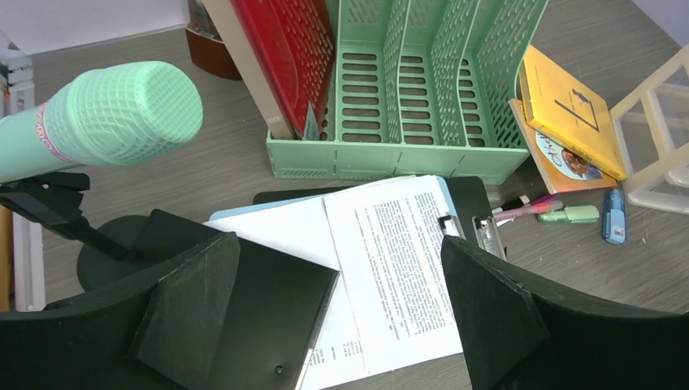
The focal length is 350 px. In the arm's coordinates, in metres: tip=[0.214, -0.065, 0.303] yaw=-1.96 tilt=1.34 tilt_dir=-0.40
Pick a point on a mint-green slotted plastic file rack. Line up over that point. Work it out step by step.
Mint-green slotted plastic file rack: pixel (419, 119)
Going straight down, the gripper lands at: (327, 320)
Offset right in the image ≈ 0.137 m
Offset up in the image ≈ 0.301 m
Image right, in the arm's axes = (cos(yaw), sin(yaw)) = (cos(-1.96), sin(-1.96)) = (-0.379, -0.925)
Image up, in the arm's axes = (-sin(yaw), cos(yaw)) = (0.925, -0.379)
Move = offset right × image right + offset up × image up = 0.137 × (-0.379, -0.925) + 0.301 × (0.925, -0.379) = (0.227, -0.241) m
Target = tip + move = (0.214, -0.065) + (0.227, -0.241) = (0.441, -0.306) m
Distance to move = √(0.227² + (-0.241)²) = 0.331 m
Lined up before the move (within 0.02 m)? 0.331 ≥ 0.02, so no
